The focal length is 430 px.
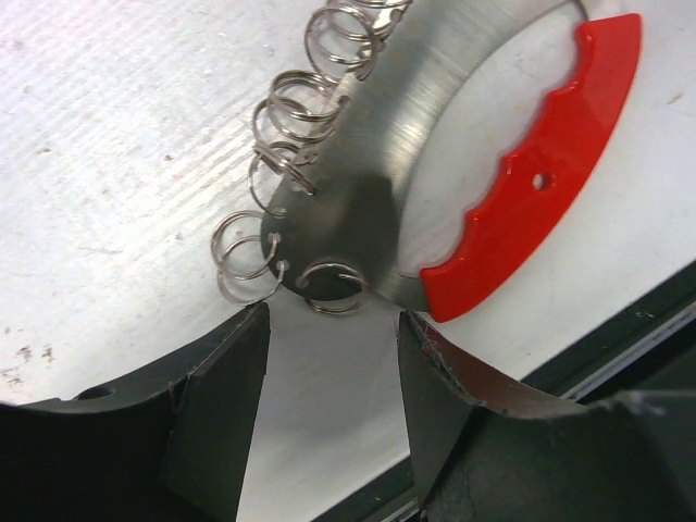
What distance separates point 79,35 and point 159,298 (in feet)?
0.285

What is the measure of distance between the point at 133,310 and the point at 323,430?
0.082 meters

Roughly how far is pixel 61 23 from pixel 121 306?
0.091 m

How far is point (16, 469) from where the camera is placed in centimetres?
4.3

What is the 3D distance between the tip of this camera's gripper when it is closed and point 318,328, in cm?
0.9

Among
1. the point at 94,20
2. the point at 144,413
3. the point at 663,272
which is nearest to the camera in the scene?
the point at 144,413

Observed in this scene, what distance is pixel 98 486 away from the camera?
5.6cm

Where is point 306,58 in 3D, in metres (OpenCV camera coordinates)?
(-0.013, -0.067, 0.137)

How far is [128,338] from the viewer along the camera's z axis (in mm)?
151

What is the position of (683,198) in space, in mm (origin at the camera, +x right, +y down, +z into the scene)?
(123, -25, 154)

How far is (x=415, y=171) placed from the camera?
0.146m

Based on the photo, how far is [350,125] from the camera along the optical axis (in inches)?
5.56

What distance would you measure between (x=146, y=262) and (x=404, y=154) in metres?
0.095

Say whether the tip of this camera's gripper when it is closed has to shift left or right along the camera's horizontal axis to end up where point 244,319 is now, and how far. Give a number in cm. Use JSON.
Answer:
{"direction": "left", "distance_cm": 2.5}

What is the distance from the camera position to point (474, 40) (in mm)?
139

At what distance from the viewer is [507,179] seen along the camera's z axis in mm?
146

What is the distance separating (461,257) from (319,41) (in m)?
0.086

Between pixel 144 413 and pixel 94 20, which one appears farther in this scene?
pixel 94 20

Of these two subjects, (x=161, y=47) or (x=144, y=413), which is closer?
(x=144, y=413)

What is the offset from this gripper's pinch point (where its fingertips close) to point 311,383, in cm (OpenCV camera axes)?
(-0.8, 2.6, 0.9)

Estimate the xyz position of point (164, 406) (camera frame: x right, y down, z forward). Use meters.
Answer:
(-0.029, 0.023, 0.068)

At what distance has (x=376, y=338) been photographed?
0.157 metres

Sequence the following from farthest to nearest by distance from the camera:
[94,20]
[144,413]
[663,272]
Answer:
[663,272]
[94,20]
[144,413]

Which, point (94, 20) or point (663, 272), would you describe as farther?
point (663, 272)

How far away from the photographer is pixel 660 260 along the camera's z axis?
6.22 inches

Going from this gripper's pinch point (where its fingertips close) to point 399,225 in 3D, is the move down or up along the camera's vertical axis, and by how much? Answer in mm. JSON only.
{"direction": "up", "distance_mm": 31}

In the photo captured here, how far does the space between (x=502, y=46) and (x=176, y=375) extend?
0.139m
